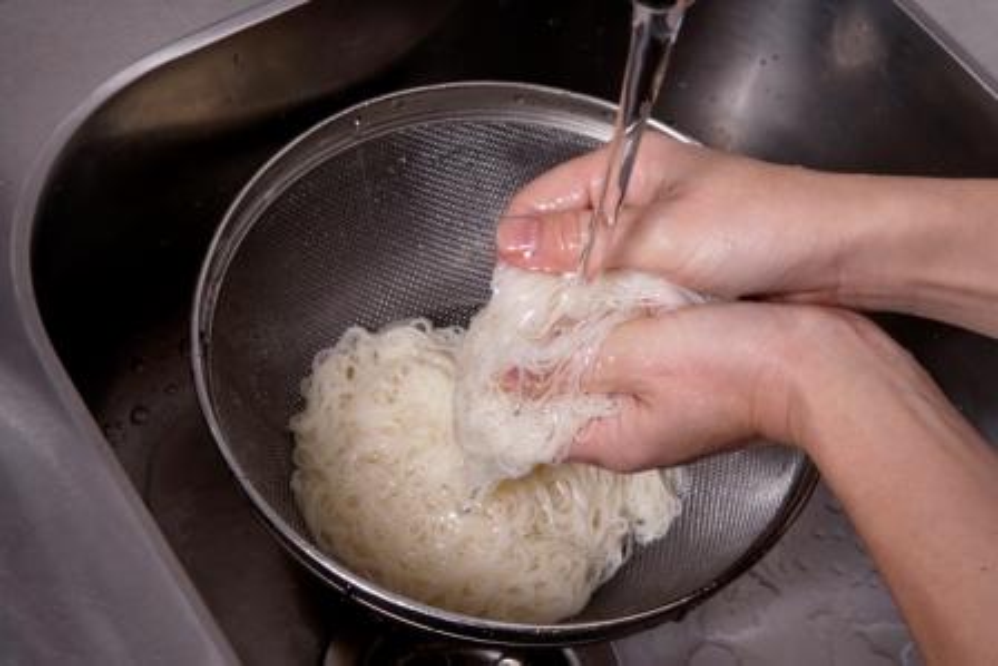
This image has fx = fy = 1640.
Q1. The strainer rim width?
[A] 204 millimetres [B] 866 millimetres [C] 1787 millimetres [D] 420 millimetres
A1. [A] 204 millimetres

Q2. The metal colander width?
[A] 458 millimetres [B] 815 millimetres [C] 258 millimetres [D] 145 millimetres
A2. [C] 258 millimetres

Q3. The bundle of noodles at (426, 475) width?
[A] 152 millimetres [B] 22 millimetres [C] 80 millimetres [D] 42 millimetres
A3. [A] 152 millimetres

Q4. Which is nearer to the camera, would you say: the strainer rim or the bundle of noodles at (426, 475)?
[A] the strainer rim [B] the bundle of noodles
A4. [A] the strainer rim

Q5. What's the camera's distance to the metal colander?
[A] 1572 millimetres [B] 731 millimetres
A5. [B] 731 millimetres

